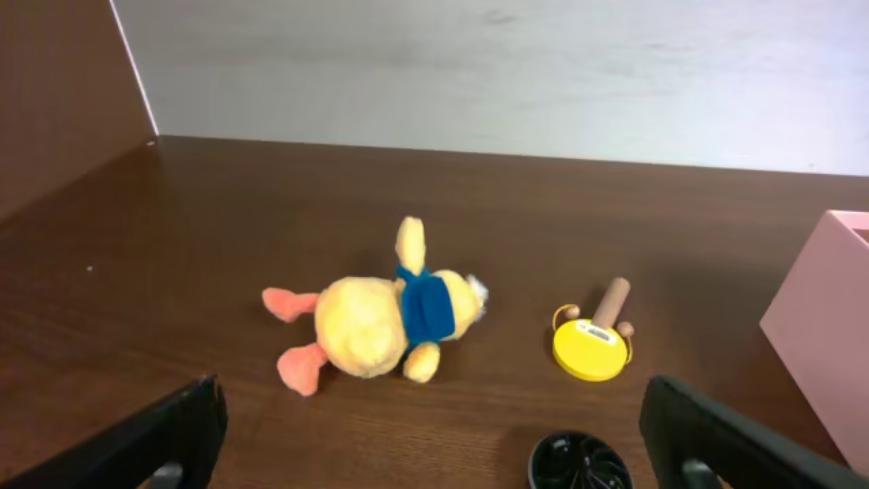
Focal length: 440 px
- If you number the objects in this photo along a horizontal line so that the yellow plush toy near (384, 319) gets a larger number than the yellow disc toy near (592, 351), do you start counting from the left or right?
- Right.
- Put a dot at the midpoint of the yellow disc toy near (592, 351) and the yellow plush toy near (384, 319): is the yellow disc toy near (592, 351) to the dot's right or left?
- Right.
